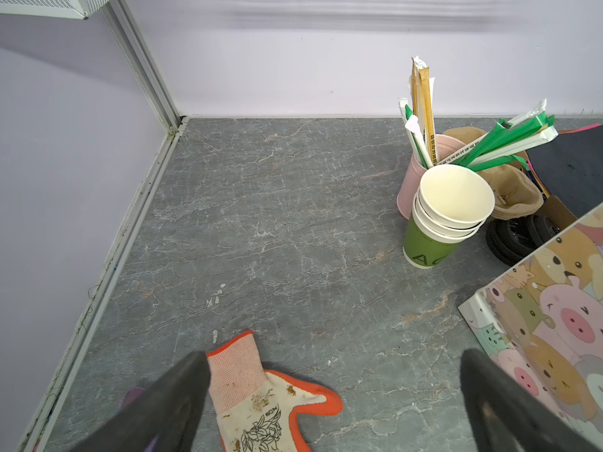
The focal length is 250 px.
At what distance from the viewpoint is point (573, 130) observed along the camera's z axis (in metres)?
0.461

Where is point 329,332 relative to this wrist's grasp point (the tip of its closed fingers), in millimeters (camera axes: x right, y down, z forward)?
(32, 90, 261)

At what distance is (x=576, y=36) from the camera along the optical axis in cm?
48.2

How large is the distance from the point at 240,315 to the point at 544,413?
36.2cm

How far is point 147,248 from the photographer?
1.491 ft

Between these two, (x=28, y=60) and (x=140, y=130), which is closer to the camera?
(x=28, y=60)

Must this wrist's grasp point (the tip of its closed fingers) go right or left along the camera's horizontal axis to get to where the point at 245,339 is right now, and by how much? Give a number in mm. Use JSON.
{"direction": "left", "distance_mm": 81}

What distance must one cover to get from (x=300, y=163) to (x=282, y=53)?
0.754 ft

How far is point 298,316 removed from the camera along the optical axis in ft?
1.223

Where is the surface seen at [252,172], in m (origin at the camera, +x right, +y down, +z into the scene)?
(-0.097, -0.103, 0.536)

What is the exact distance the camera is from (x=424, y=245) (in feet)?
1.112

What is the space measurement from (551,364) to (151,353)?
0.467m

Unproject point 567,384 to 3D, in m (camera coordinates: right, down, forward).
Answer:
(0.252, 0.140, 0.216)

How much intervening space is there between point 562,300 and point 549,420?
226 millimetres

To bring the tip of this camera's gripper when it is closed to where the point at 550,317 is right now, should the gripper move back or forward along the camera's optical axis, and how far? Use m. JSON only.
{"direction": "forward", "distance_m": 0.122}

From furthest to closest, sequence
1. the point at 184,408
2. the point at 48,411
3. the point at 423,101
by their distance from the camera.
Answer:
the point at 48,411 → the point at 423,101 → the point at 184,408

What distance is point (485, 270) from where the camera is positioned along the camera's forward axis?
383 millimetres

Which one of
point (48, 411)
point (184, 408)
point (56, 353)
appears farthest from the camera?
point (56, 353)

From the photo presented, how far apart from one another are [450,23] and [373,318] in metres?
0.570

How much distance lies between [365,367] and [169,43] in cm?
68.0

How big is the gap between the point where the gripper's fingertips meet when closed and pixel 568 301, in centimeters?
24.5

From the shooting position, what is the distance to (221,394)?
0.313m

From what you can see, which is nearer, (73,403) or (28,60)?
(73,403)

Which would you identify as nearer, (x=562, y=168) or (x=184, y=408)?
(x=184, y=408)

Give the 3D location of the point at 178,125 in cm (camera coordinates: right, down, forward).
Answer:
(-30.5, -23.9, 67.4)

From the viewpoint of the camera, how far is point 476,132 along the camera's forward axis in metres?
0.481

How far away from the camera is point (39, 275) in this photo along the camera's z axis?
0.391 metres
